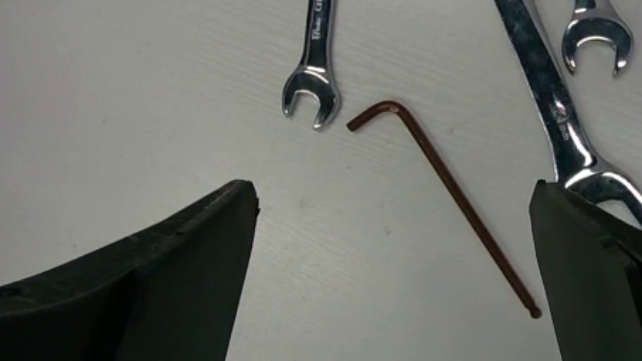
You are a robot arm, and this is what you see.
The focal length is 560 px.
The correct sideways move for the gripper to avoid the silver wrench near [595, 14] is to the left.
Carrying the silver wrench near [595, 14] to the red-brown hex key near [387, 106] means a horizontal move to the left in the frame.
Vertical direction of the red-brown hex key near [387, 106] from the silver wrench near [595, 14] in the frame: down
